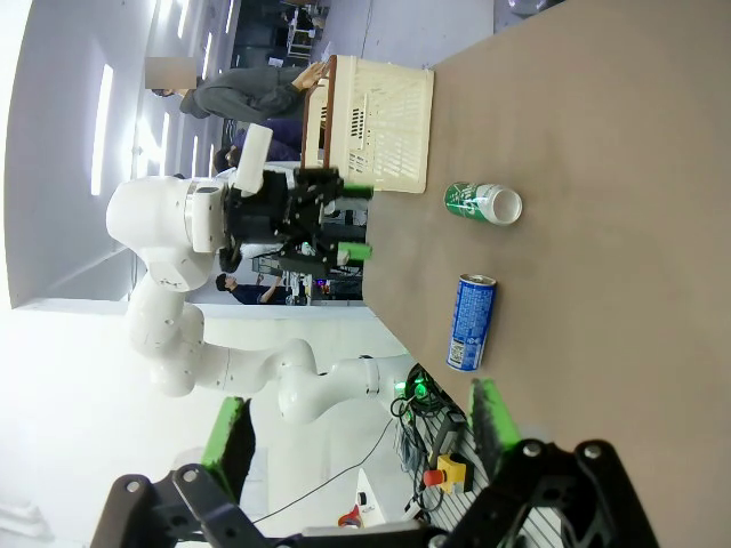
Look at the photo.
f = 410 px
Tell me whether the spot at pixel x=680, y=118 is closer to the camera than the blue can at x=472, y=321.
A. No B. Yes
B

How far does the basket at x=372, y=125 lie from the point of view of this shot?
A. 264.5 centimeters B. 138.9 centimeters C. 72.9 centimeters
C

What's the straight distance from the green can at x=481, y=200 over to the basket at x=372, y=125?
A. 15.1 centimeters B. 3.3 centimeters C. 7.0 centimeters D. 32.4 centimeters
D

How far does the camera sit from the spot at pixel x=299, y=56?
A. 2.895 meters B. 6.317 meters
B

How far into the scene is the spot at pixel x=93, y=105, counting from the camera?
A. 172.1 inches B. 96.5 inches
B

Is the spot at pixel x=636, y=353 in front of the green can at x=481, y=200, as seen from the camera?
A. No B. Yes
B

